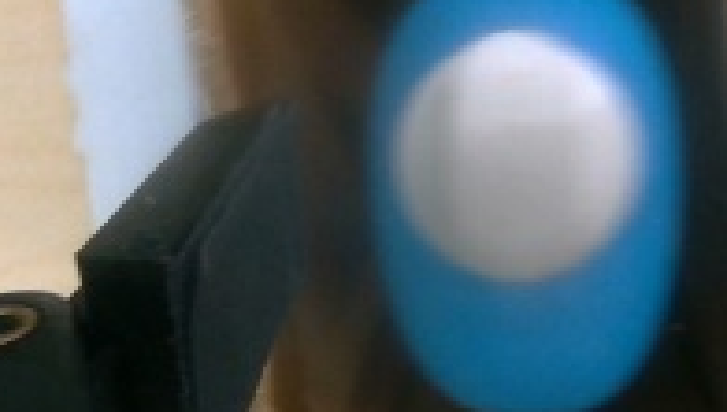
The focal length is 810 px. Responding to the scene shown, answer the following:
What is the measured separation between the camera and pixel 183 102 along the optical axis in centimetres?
32.9

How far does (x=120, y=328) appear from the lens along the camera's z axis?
0.243ft

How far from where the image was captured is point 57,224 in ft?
1.167

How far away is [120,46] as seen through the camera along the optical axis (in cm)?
33.3

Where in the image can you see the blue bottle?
(528, 187)

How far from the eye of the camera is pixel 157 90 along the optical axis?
330 mm

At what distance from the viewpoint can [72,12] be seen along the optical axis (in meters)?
0.337
